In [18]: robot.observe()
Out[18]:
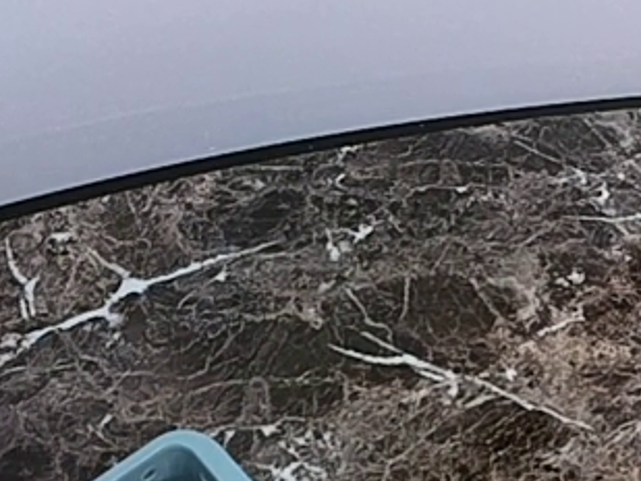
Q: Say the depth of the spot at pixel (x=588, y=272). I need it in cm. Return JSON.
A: {"estimate_cm": 49.8}
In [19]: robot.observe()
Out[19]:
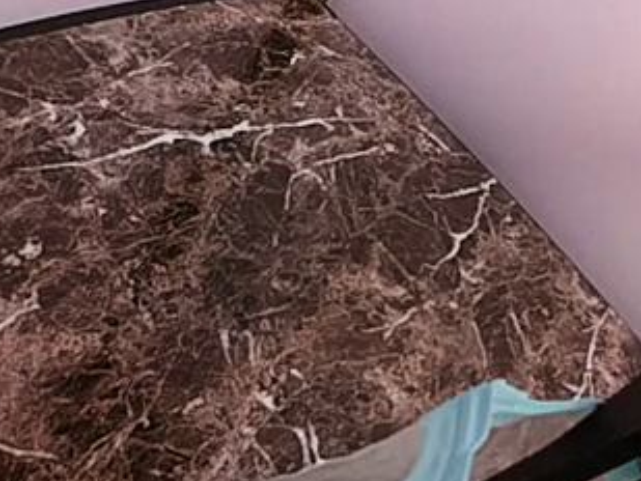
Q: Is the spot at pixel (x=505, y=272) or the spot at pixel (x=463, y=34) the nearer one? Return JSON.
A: {"estimate": "spot at pixel (x=505, y=272)"}
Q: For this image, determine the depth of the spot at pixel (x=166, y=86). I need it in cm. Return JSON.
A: {"estimate_cm": 53.9}
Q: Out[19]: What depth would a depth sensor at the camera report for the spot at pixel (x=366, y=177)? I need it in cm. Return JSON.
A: {"estimate_cm": 59.0}
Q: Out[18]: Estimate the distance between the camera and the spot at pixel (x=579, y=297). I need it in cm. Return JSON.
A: {"estimate_cm": 47.9}
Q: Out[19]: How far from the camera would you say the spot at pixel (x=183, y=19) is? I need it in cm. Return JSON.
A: {"estimate_cm": 60.3}
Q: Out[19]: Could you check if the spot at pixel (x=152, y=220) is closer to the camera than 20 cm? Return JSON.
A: {"estimate": false}
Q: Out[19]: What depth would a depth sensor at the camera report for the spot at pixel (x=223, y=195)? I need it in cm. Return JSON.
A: {"estimate_cm": 49.5}
